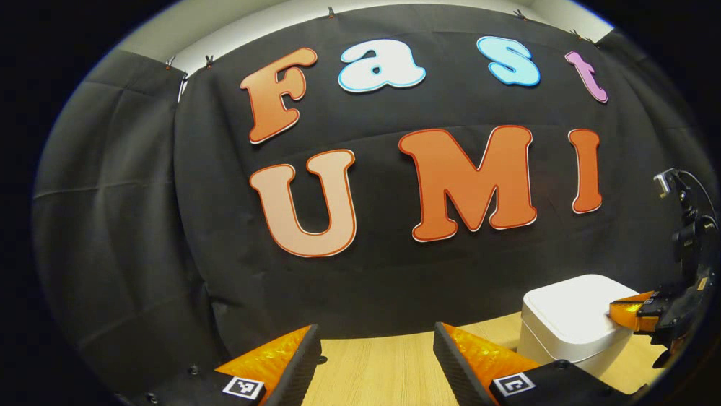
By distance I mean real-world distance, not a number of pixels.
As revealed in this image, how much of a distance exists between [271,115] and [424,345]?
885mm

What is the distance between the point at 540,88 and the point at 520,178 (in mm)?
322

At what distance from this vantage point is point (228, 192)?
633 millimetres

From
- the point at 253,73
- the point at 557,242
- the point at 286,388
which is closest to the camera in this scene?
the point at 286,388

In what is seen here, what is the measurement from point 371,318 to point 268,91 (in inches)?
33.10

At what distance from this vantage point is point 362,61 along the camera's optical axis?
53.1 centimetres

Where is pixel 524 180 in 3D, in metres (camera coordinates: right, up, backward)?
(0.422, 0.079, -0.491)

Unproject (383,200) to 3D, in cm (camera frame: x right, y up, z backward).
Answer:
(5.7, 0.8, -56.7)

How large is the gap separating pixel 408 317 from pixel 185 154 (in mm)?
941

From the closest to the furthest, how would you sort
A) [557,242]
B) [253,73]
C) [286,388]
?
[286,388], [557,242], [253,73]

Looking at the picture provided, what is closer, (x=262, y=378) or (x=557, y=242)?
(x=262, y=378)

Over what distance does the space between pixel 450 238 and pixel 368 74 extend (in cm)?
54.2

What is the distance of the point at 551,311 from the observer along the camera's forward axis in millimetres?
239

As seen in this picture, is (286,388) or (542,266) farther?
(542,266)

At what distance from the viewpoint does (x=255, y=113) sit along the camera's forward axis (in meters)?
0.602

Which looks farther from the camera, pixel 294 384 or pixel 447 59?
pixel 447 59

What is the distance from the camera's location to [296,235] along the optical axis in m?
0.620

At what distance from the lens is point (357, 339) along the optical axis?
633mm

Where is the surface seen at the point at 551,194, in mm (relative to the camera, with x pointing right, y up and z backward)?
(498, 44, -455)

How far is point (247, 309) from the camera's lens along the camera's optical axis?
606mm

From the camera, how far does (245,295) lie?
612mm

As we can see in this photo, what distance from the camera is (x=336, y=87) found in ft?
1.823

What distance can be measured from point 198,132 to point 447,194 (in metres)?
0.812
